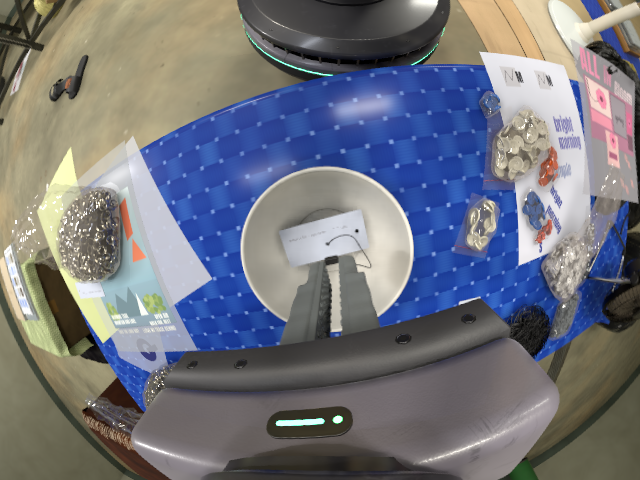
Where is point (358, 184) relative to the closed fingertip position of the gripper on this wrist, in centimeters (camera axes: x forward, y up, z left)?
(2.3, 7.4, -2.2)

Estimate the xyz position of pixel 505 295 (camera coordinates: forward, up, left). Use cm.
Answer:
(27.4, -8.0, -26.8)

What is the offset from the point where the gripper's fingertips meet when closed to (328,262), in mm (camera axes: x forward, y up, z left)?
(-5, 9, 5)

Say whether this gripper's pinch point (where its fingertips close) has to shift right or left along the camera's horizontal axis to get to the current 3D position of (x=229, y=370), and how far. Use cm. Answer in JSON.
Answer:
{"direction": "left", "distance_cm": 4.0}

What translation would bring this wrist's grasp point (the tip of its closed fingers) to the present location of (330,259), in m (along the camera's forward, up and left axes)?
(-0.005, 0.011, 0.004)

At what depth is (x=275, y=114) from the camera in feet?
0.783

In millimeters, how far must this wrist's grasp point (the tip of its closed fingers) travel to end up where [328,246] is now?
67

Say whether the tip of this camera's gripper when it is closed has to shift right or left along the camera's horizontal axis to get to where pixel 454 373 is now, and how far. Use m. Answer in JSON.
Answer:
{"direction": "right", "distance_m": 0.019}

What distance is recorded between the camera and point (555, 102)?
20.0cm

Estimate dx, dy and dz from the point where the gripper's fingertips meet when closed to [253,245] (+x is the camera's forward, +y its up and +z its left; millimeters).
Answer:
(36, 20, 73)

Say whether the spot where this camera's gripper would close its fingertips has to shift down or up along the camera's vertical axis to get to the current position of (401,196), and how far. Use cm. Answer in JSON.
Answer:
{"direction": "up", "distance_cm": 7.3}

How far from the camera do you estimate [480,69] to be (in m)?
0.207

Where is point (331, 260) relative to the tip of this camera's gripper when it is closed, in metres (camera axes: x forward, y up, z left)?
(-0.005, 0.010, 0.003)

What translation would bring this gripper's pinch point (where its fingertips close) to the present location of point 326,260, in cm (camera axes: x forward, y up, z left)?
(-0.5, 1.0, 0.7)

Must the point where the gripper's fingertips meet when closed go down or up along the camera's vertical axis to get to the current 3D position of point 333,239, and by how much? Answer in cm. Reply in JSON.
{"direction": "up", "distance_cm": 2.6}

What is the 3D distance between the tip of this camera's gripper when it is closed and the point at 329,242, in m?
0.053

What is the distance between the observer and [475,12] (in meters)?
0.429
